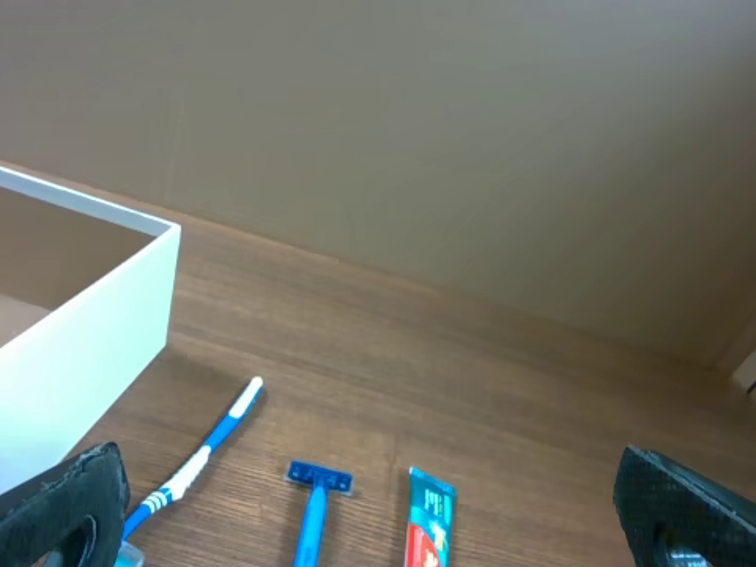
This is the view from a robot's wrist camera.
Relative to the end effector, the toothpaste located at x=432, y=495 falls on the right.
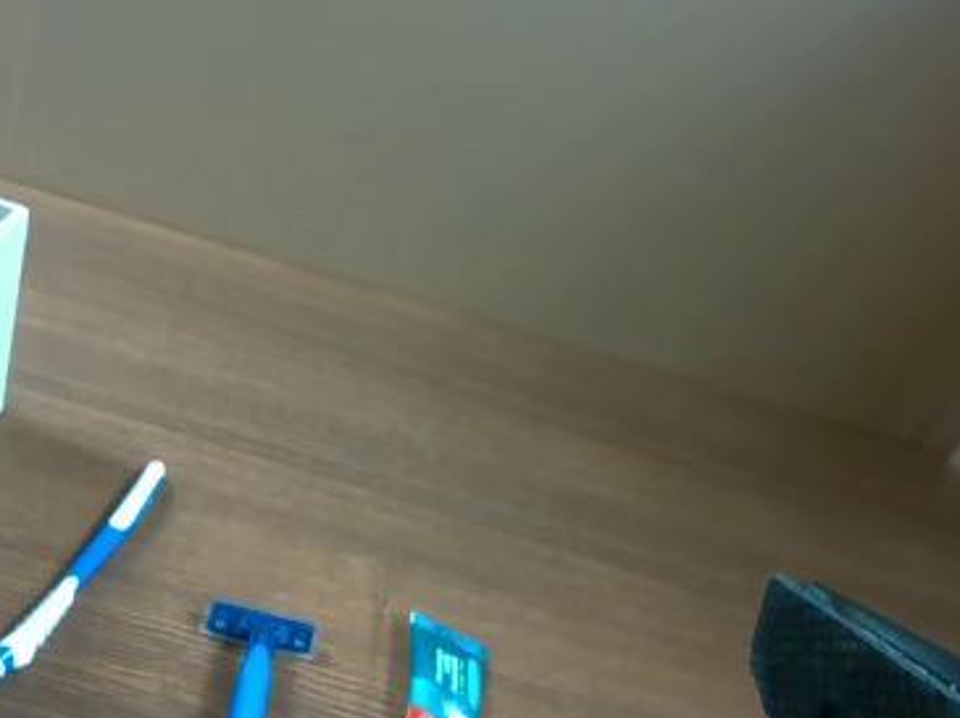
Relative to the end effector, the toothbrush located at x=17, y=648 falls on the left.
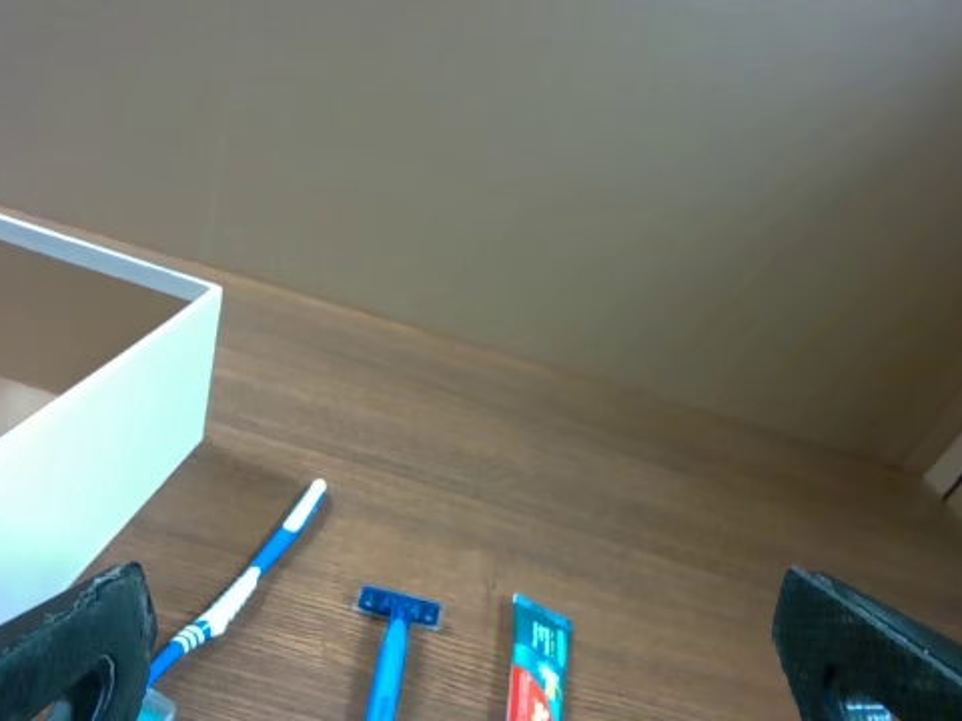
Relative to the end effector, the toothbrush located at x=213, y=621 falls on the left.
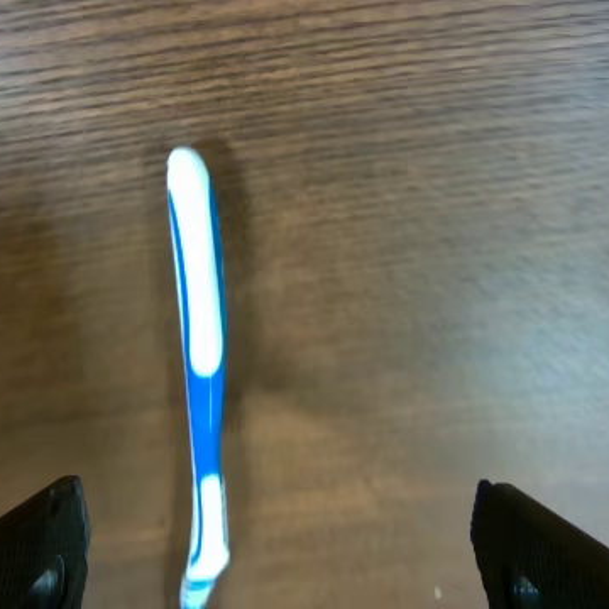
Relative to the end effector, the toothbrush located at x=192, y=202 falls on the left.
